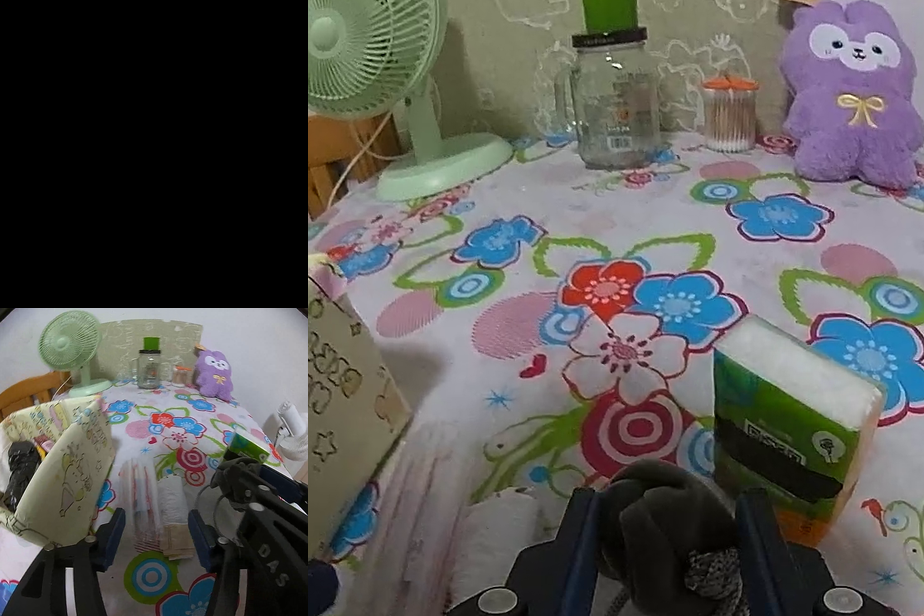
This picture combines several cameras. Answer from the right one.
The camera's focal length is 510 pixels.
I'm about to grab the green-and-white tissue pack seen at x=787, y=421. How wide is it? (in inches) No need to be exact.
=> Somewhere near 2 in.
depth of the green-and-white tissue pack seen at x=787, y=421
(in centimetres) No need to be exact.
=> Estimated at 14 cm.
